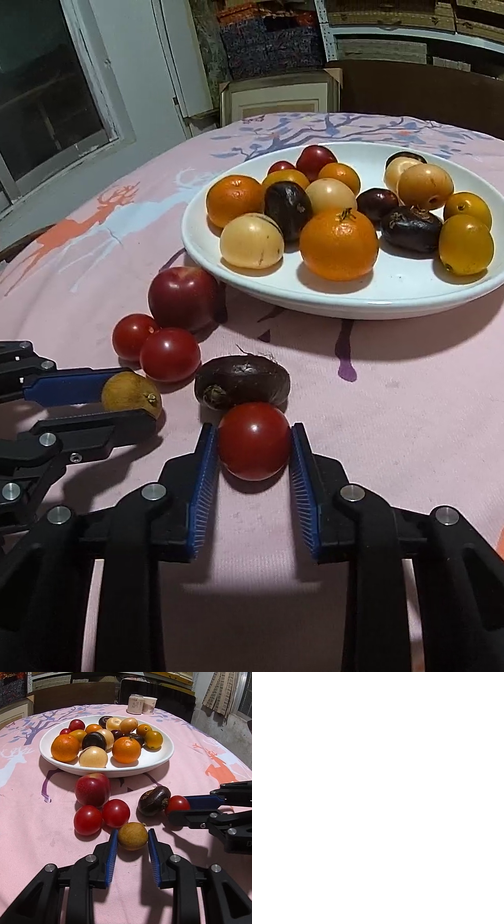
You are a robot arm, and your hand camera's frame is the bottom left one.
What distance separates the small yellow-brown fruit at <133, 835> from the camera? Answer in cm. Use a full sentence. -> The range from the camera to the small yellow-brown fruit at <133, 835> is 10.9 cm.
Tell me if the small yellow-brown fruit at <133, 835> would slide into a 1 cm opening without touching the sides. -> no
